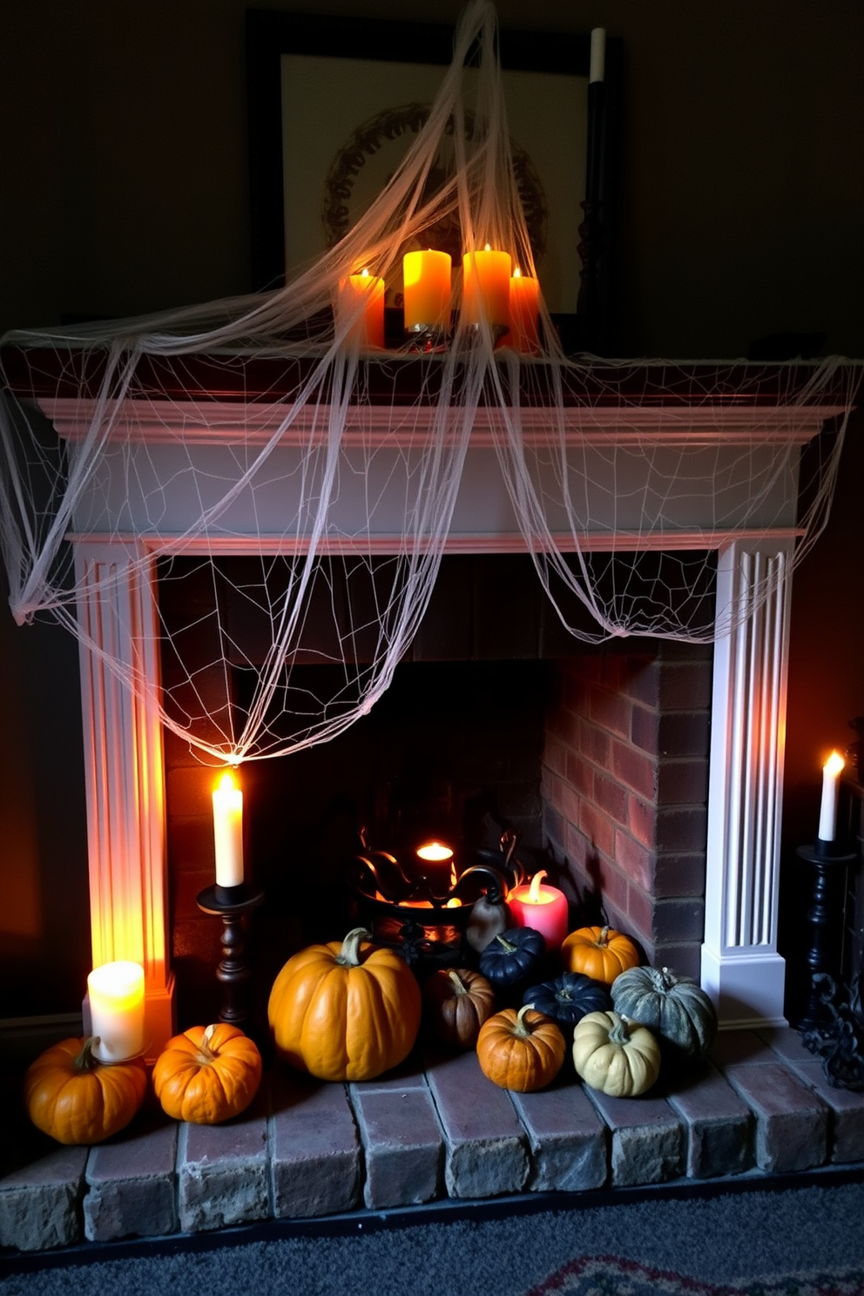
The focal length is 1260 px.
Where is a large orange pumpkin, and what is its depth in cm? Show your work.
Pixel: (345, 1009)
Opposite edges: (270, 1022), (419, 995)
Size in the image = √((419 − 270)² + (1022 − 995)²) = 151 px
True size ≈ 23.3 cm
Depth = focal length × true size ÷ size in the image = 1260 × 23.3 ÷ 151 = 194.4 cm
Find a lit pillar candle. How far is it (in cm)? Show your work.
Pixel: (228, 833)
Opposite edges: (226, 772), (229, 886)
Size in the image = √((229 − 226)² + (886 − 772)²) = 114 px
True size ≈ 17.2 cm
Depth = focal length × true size ÷ size in the image = 1260 × 17.2 ÷ 114 = 190.1 cm
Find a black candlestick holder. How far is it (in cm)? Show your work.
Pixel: (232, 946)
Opposite edges: (229, 887), (236, 1025)
Size in the image = √((236 − 229)² + (1025 − 887)²) = 138 px
True size ≈ 21.3 cm
Depth = focal length × true size ÷ size in the image = 1260 × 21.3 ÷ 138 = 194.5 cm
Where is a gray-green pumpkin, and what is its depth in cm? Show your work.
Pixel: (667, 1009)
Opposite edges: (618, 975), (712, 1041)
Size in the image = √((712 − 618)² + (1041 − 975)²) = 115 px
True size ≈ 18.1 cm
Depth = focal length × true size ÷ size in the image = 1260 × 18.1 ÷ 115 = 198.3 cm
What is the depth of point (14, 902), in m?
2.080
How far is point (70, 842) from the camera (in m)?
2.086
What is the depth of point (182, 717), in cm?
200.0
